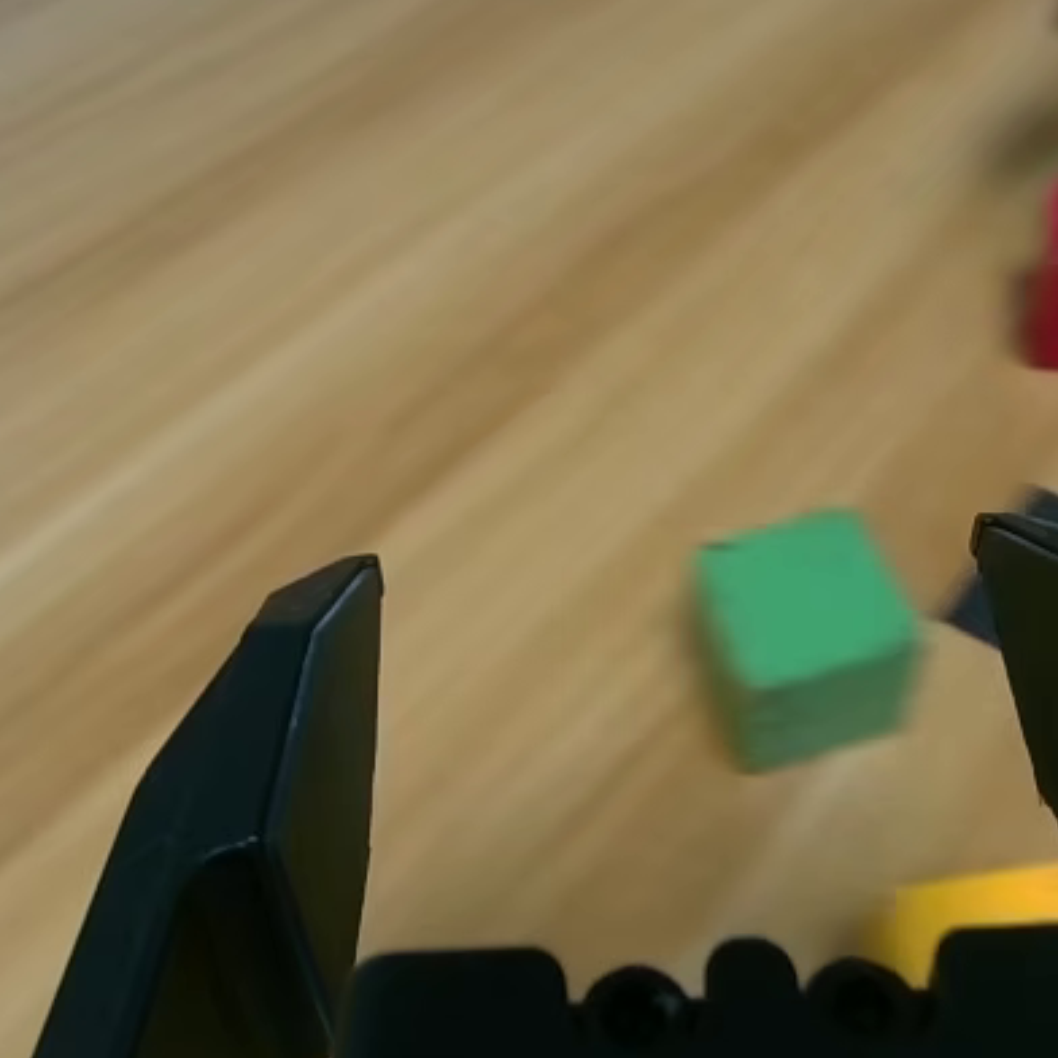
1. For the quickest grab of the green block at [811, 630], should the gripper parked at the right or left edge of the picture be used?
Right
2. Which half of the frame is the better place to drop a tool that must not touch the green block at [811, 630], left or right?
Left
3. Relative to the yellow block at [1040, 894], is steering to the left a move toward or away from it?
Away from
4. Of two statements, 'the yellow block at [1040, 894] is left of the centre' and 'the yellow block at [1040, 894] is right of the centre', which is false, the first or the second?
The first
